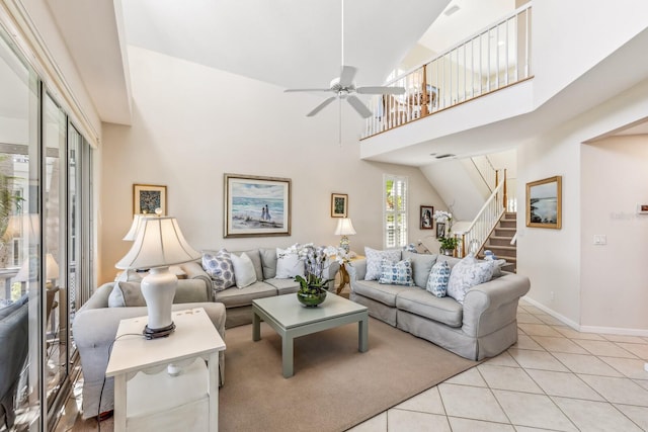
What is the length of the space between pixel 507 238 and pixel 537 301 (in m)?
2.07

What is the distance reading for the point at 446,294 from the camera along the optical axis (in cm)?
314

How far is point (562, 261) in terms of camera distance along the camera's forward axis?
3.63 meters

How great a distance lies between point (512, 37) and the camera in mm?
6332

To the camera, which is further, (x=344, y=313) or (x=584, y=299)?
(x=584, y=299)

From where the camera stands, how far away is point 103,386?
183 centimetres

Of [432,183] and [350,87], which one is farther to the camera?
[432,183]

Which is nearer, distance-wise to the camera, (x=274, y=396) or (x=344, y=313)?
(x=274, y=396)

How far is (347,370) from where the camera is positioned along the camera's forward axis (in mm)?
2467

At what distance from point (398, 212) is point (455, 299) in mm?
3634

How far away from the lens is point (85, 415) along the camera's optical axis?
1.82m

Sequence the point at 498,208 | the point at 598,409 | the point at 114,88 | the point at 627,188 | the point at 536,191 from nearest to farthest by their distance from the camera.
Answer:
the point at 598,409 → the point at 114,88 → the point at 627,188 → the point at 536,191 → the point at 498,208

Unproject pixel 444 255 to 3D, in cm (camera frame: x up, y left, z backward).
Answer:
(-52, -160, -379)

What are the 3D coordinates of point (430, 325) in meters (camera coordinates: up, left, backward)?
(-1.14, -1.11, -2.97)

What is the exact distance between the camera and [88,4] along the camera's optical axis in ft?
5.47

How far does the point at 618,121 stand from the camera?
2820 mm

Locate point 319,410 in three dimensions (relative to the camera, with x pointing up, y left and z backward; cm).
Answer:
(-134, 3, -197)

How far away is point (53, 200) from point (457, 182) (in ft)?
22.5

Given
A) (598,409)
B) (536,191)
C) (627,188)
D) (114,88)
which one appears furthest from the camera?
(536,191)

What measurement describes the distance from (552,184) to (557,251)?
884 mm

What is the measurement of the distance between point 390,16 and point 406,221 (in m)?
3.97

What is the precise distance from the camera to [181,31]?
12.6 ft

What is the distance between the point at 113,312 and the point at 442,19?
7762 millimetres
